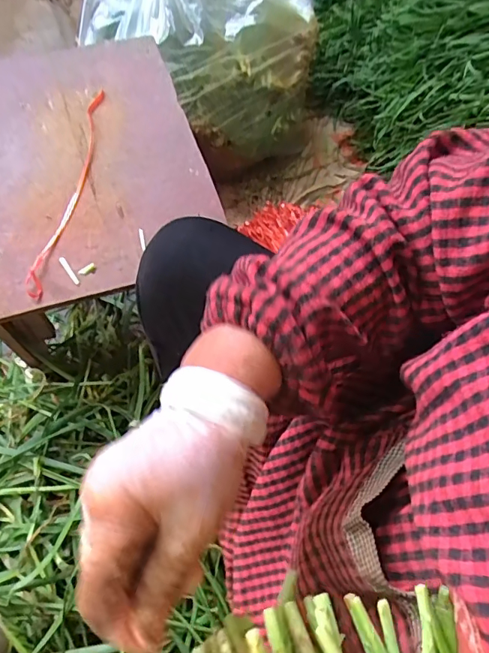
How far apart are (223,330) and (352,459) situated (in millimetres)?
163

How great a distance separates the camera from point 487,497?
195 millimetres

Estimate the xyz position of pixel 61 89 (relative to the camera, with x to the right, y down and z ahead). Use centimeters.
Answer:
(-26.5, -34.3, 68.3)

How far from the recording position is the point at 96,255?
0.567 m

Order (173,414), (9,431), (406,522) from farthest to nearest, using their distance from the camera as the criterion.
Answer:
1. (9,431)
2. (406,522)
3. (173,414)

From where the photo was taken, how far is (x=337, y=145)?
109.1 centimetres

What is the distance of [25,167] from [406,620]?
0.641 meters

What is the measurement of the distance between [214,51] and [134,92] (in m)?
0.227

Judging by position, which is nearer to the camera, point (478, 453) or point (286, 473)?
point (478, 453)

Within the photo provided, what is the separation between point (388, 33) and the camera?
106.1cm

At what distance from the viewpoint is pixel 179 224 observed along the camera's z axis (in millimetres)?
459

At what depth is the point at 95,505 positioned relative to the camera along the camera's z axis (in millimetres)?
223

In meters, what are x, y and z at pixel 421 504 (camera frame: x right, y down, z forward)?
(0.089, 0.089, 0.237)

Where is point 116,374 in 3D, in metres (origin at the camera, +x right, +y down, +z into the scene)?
(-0.190, 0.072, 0.699)

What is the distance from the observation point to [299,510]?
0.395 meters

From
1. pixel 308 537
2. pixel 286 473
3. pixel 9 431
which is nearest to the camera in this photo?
pixel 308 537

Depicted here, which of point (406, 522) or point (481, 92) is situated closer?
point (406, 522)

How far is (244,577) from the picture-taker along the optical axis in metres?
0.473

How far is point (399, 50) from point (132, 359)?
0.888 m

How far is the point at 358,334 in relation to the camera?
0.926 ft

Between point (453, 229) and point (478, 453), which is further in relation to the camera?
point (453, 229)

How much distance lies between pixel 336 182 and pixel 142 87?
496 millimetres

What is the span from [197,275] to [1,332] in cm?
31.1
